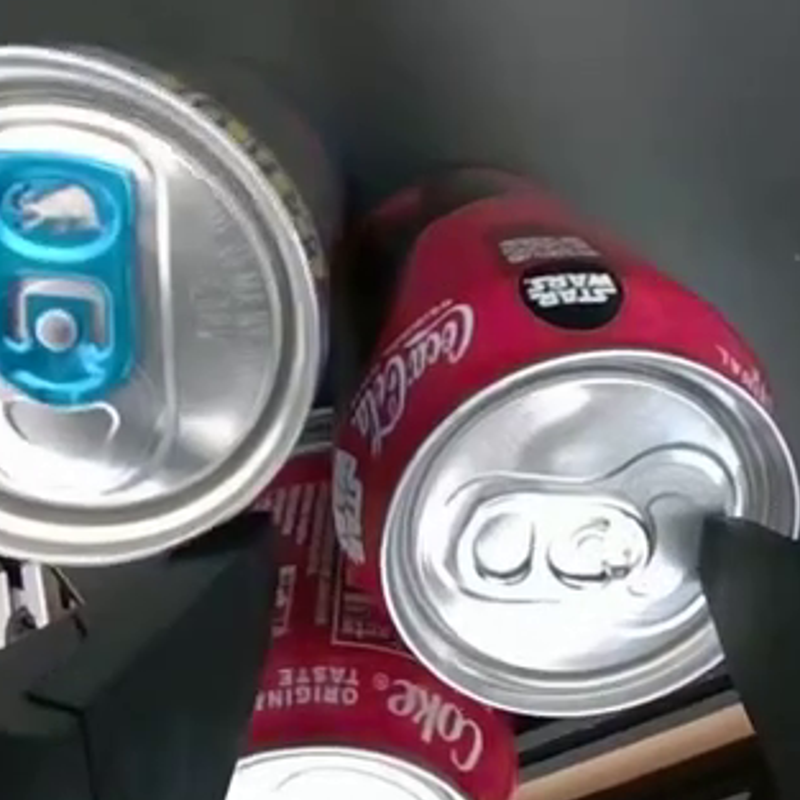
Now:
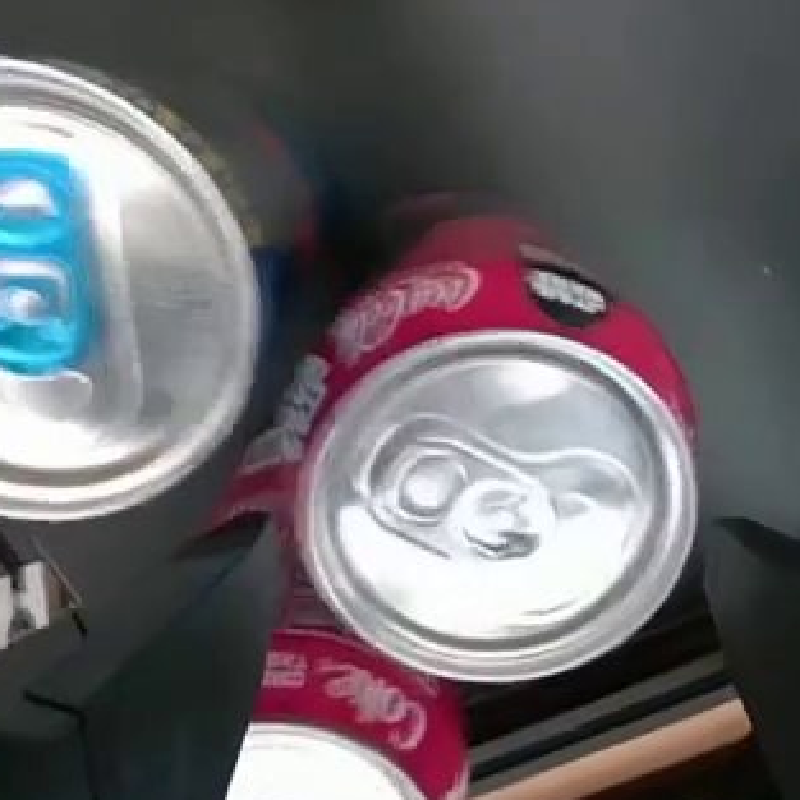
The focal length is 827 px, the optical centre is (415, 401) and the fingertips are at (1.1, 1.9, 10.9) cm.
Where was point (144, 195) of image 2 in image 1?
[196, 209]
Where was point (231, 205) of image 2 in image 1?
[299, 233]
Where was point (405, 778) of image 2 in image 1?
out of view
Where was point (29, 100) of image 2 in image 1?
[69, 97]
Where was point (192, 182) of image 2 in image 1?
[253, 195]
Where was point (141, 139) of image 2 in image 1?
[196, 146]
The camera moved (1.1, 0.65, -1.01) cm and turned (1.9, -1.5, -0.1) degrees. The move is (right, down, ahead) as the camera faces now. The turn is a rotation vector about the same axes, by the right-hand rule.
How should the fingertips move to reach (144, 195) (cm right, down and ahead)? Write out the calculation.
Same point in image 1: (196, 209)
Lens distortion: small
Without the rotation = (196, 209) rotated by (-1.9, 1.5, 0.1) degrees = (221, 238)
Parallax in x = 221 - 144 = 77 px
Pixels from centre = 221 - 415 = -194 px
Depth = (focal length * move right - pixels from centre * move ahead) / parallax = (827 * 1.1 - (-194) * (-1.01)) / 77 = (909.7 - 195.94) / 77 = 713.76 / 77 = 9.3 cm
Right of the camera = (x - centre x) * depth / focal length = (144 - 415) * 9.3 / 827 = -3.0 cm
Down from the camera = (y - centre y) * depth / focal length = (195 - 401) * 9.3 / 827 = -2.3 cm
Offset = (right, down, depth) - fingertips = (-3.0, -2.3, 9.3) - (1.1, 1.9, 10.9) = (-4.1, -4.2, -1.6) cm
Between the fingers? no
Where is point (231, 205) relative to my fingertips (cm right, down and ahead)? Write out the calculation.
Same point in image 1: (299, 233)
Lens distortion: small
Without the rotation = (299, 233) rotated by (-1.9, 1.5, 0.1) degrees = (322, 262)
Parallax in x = 322 - 231 = 91 px
Pixels from centre = 322 - 415 = -93 px
Depth = (focal length * move right - pixels from centre * move ahead) / parallax = (827 * 1.1 - (-93) * (-1.01)) / 91 = (909.7 - 93.93) / 91 = 815.77 / 91 = 9.0 cm
Right of the camera = (x - centre x) * depth / focal length = (231 - 415) * 9.0 / 827 = -2.0 cm
Down from the camera = (y - centre y) * depth / focal length = (205 - 401) * 9.0 / 827 = -2.1 cm
Offset = (right, down, depth) - fingertips = (-2.0, -2.1, 9.0) - (1.1, 1.9, 10.9) = (-3.1, -4.0, -1.9) cm
Between the fingers? no
